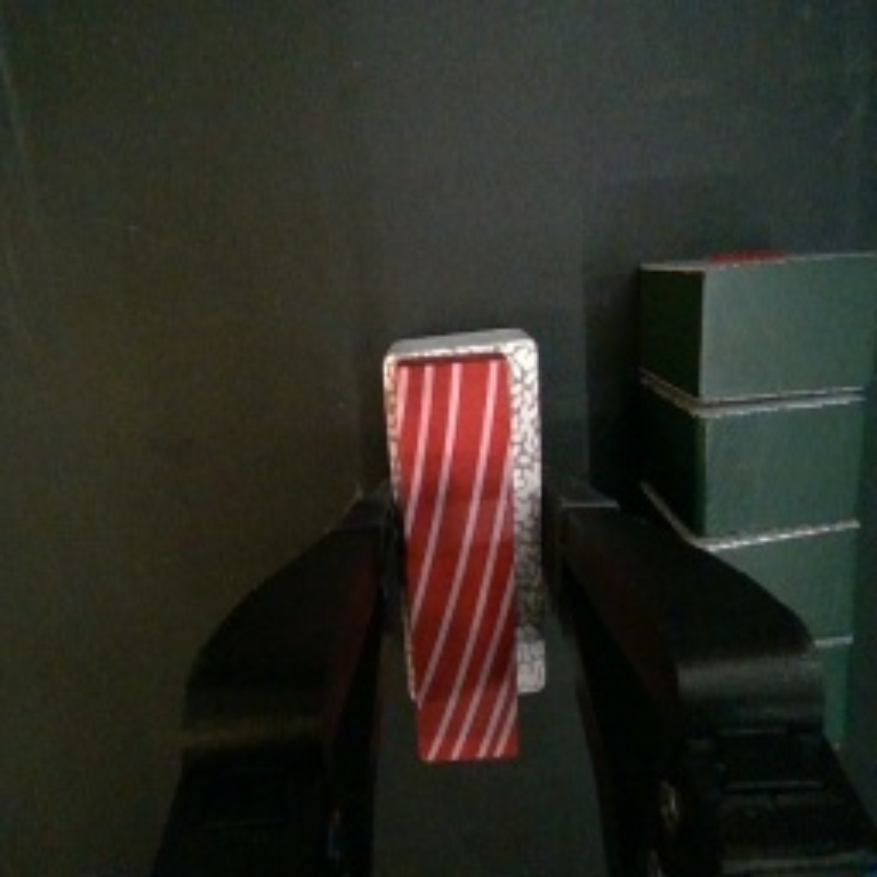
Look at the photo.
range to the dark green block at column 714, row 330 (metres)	0.111
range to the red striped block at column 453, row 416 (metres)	0.117
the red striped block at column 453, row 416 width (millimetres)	23
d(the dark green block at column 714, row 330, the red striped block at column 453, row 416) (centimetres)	5.6
